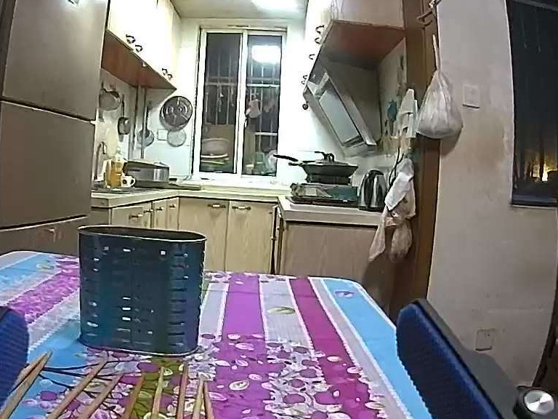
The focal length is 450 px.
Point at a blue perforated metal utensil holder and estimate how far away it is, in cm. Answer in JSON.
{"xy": [139, 294], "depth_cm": 48.9}
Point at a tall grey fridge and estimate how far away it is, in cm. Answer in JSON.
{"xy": [6, 1], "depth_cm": 108.1}
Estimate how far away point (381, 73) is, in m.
2.409
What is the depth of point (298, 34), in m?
3.847
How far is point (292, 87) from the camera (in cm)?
387.3
